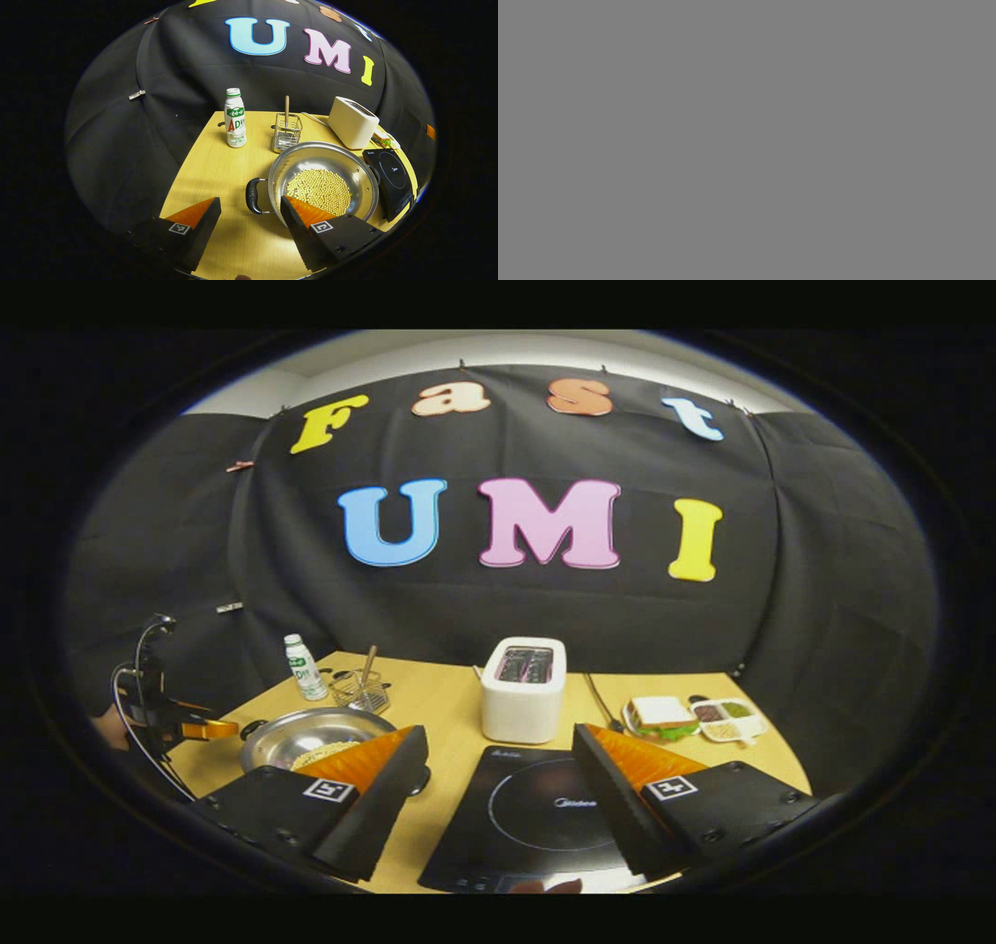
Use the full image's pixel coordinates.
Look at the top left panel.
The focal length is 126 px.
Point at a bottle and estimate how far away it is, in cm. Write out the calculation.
Position in the image: (235, 118)
Edges: (224, 118), (245, 117)
Apparent span = √((245 − 224)² + (118 − 117)²) = 21 px
Physical span ≈ 5.5 cm
Depth = focal length × physical span ÷ apparent span = 126 × 5.5 ÷ 21 = 33.0 cm
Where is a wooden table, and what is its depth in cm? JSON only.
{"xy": [218, 163], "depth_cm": 34.0}
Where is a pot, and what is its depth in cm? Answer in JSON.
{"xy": [323, 182], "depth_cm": 26.7}
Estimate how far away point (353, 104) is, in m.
0.397
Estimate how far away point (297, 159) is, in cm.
29.8
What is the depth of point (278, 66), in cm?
53.5
